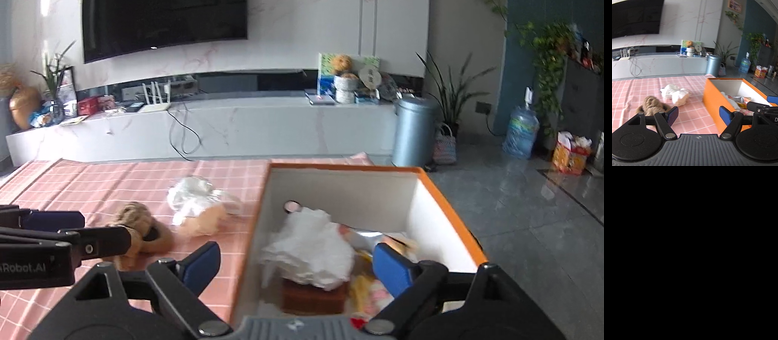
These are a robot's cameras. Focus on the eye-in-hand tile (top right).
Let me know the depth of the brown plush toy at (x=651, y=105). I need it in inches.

Around 11.2 inches.

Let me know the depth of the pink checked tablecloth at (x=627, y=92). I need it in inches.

Around 15.7 inches.

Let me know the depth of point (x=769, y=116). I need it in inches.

Around 4.2 inches.

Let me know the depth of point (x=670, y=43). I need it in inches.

Around 63.1 inches.

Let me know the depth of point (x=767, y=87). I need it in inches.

Around 69.2 inches.

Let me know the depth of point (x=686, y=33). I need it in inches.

Around 63.6 inches.

